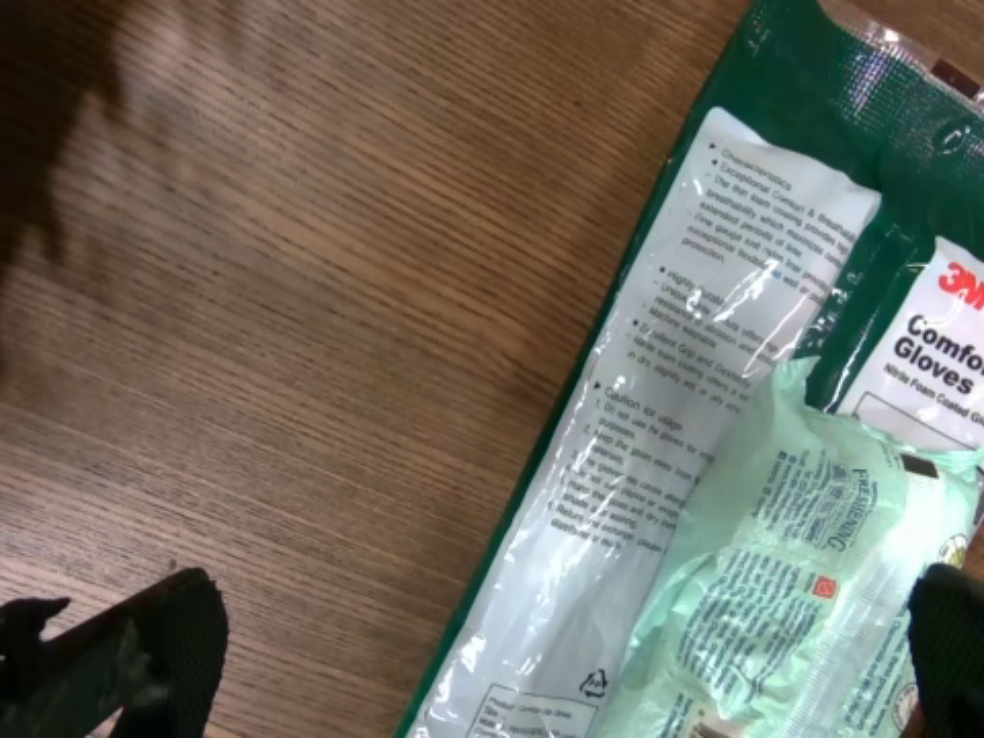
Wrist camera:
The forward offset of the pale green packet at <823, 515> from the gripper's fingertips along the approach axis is 5.0 centimetres.
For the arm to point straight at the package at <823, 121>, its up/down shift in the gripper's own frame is 5.4 centimetres up.
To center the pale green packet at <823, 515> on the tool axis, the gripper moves 5.8 centimetres to the right and 2.4 centimetres down.
